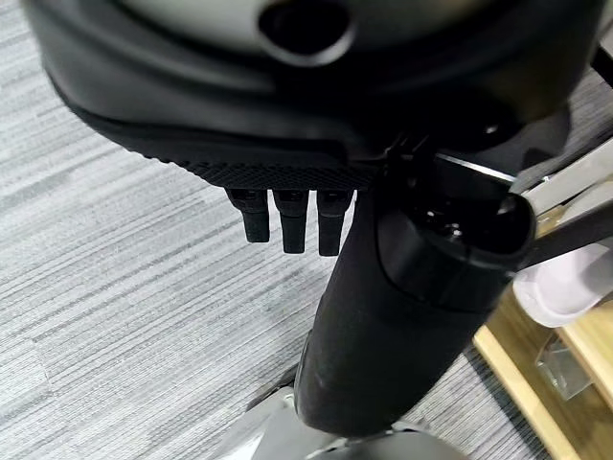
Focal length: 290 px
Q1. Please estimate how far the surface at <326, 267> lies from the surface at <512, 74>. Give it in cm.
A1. 48.2 centimetres

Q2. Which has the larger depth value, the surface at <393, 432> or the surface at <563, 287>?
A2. the surface at <563, 287>

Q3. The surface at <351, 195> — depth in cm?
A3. 10.6 centimetres

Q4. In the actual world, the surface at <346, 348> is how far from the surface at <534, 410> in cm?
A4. 51.9 centimetres

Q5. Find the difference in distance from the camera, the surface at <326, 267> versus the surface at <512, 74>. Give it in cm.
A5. 47.6 centimetres

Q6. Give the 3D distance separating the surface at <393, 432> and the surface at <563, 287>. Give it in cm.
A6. 23.0 centimetres

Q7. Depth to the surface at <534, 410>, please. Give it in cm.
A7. 43.4 centimetres

